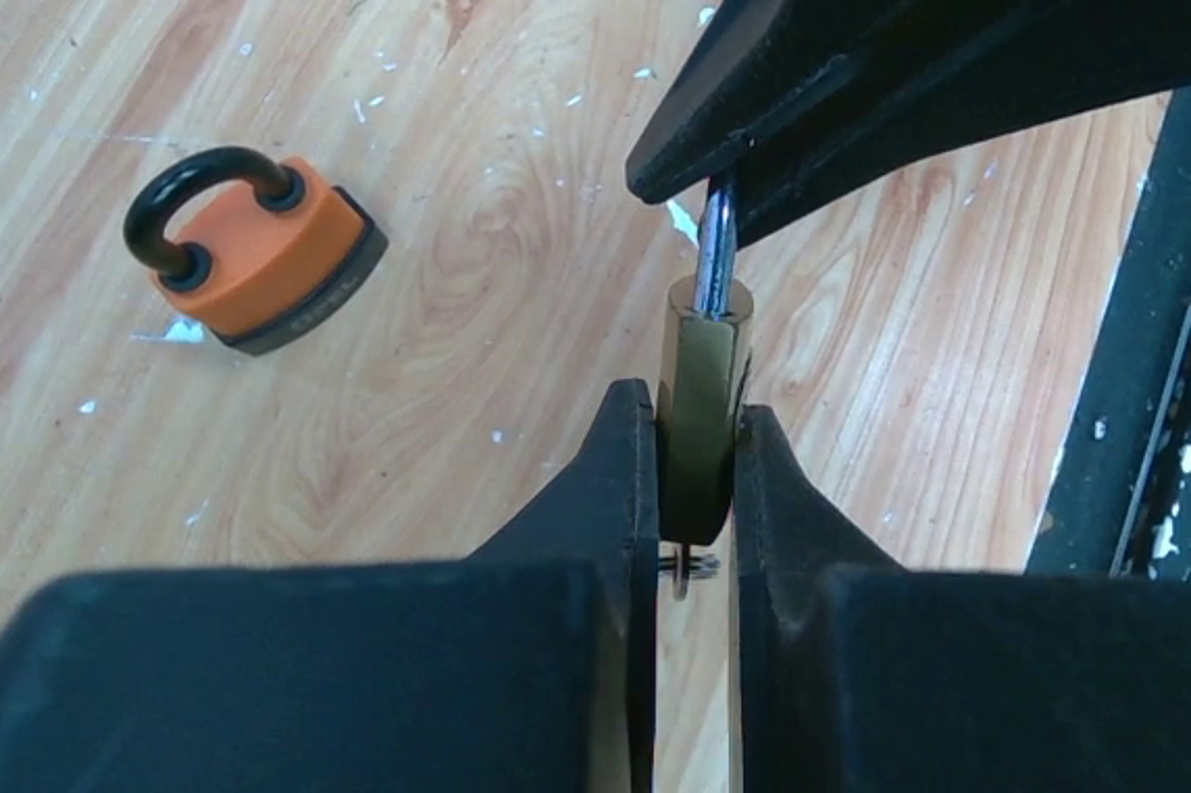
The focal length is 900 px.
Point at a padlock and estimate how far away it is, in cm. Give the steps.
Pixel: (269, 261)
Endpoints: (179, 310), (317, 172)
Apparent size = √((317 - 179)² + (310 - 172)²) = 195 px
Physical size ≈ 4.2 cm
Depth = focal length · physical size / apparent size = 900 · 4.2 / 195 = 19.4 cm
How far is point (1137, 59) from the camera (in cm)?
7.5
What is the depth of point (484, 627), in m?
0.034
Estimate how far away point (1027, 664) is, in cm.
3.2
